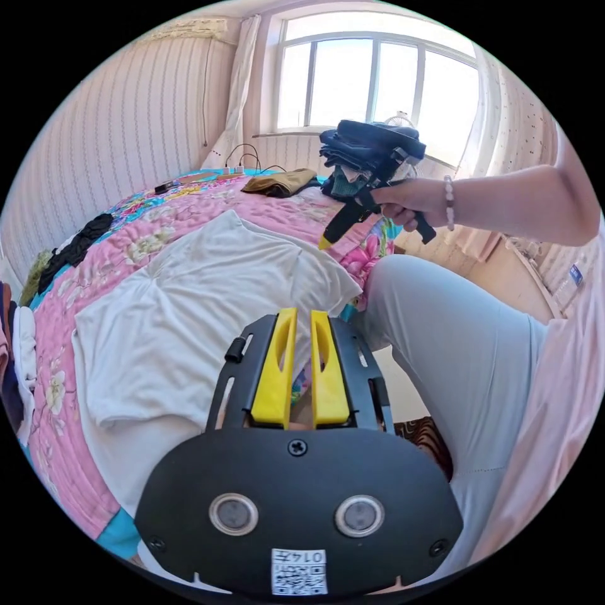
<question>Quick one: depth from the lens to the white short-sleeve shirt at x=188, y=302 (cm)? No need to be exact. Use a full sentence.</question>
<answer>The range from the camera to the white short-sleeve shirt at x=188, y=302 is 26 cm.</answer>
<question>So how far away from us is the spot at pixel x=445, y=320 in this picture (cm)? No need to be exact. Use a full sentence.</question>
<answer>From the viewpoint of this photo, the spot at pixel x=445, y=320 is 23 cm away.</answer>
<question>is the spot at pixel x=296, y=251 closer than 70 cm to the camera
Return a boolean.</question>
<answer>true</answer>
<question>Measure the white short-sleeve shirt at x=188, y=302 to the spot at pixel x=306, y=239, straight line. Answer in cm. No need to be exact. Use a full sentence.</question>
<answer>Going straight from the white short-sleeve shirt at x=188, y=302 to the spot at pixel x=306, y=239 covers 28 cm.</answer>
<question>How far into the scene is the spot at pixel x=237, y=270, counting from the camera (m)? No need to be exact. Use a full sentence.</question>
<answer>From the viewpoint of this photo, the spot at pixel x=237, y=270 is 0.31 m away.</answer>
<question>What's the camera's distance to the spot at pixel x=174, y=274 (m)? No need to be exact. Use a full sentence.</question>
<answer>Looking through the camera, the spot at pixel x=174, y=274 is about 0.30 m away.</answer>
